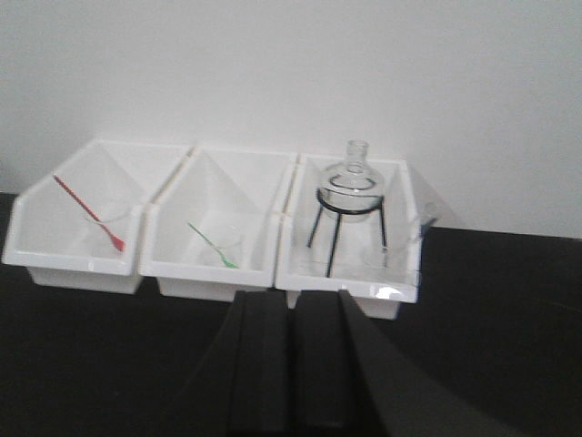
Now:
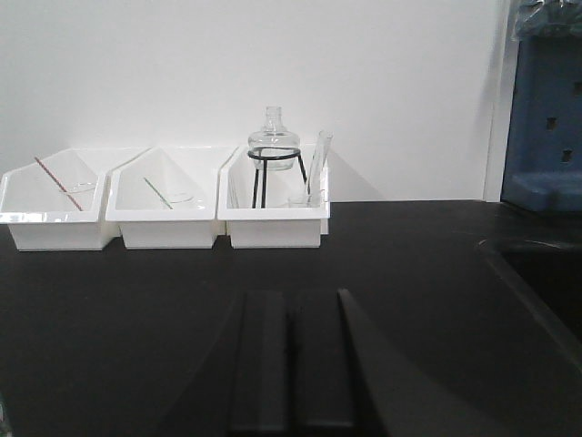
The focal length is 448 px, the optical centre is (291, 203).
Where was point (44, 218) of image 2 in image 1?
[67, 264]
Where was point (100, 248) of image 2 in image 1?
[131, 292]
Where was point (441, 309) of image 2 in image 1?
out of view
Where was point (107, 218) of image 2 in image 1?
[142, 271]
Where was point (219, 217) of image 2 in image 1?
[278, 285]
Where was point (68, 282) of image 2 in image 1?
[98, 358]
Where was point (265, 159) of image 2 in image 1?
[339, 212]
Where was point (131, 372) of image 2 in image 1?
out of view
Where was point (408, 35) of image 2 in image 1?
[543, 37]
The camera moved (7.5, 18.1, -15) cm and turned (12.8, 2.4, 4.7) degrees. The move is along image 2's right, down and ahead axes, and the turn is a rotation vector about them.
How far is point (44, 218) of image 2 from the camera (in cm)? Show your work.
In image 1: (67, 264)
Lens distortion: small
Without the rotation = (67, 264) rotated by (-12.8, -2.4, -4.7) degrees = (38, 395)
Shift in y = 395 − 218 = 177 px
Pixels from centre = 395 − 203 = 192 px
Depth = (focal length × move down − pixels from centre × move ahead) / shift = (448 × 18.1 − 192 × (-15)) / 177 = (8108.8 − (-2880)) / 177 = 10988.8 / 177 = 62.1 cm
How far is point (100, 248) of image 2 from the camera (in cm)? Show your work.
In image 1: (131, 292)
Lens distortion: small
Without the rotation = (131, 292) rotated by (-12.8, -2.4, -4.7) degrees = (109, 421)
Shift in y = 421 − 248 = 173 px
Pixels from centre = 421 − 203 = 218 px
Depth = (focal length × move down − pixels from centre × move ahead) / shift = (448 × 18.1 − 218 × (-15)) / 173 = (8108.8 − (-3270)) / 173 = 11378.8 / 173 = 65.8 cm
